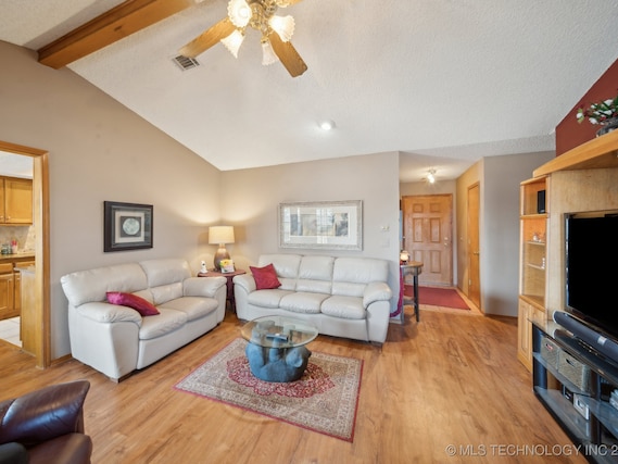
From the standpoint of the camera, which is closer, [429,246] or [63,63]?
[63,63]

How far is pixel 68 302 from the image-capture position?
2.40 metres

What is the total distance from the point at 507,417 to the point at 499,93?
273 centimetres

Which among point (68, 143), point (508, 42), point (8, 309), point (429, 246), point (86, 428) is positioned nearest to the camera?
point (86, 428)

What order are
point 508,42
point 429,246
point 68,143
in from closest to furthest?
point 508,42 < point 68,143 < point 429,246

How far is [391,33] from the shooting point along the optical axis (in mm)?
1994

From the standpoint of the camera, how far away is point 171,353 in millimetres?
2599

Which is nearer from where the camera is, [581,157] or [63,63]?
[581,157]

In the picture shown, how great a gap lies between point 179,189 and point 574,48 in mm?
4416

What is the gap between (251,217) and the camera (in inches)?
174

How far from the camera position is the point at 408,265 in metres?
3.64

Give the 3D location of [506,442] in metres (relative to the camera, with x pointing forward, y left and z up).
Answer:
(1.66, -1.23, -1.32)

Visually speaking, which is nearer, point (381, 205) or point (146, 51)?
point (146, 51)

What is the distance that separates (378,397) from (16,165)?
5.11 m

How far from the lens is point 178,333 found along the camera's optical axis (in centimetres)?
261

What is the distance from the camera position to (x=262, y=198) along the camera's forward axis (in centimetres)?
434

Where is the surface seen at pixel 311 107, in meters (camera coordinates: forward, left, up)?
(2.85, -0.01, 1.41)

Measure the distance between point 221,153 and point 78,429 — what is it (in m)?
3.61

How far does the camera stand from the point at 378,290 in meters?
2.87

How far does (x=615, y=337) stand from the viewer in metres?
1.57

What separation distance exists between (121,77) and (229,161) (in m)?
1.83

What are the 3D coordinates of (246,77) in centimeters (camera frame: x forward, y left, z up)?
(248, 64, 153)

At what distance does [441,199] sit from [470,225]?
124cm
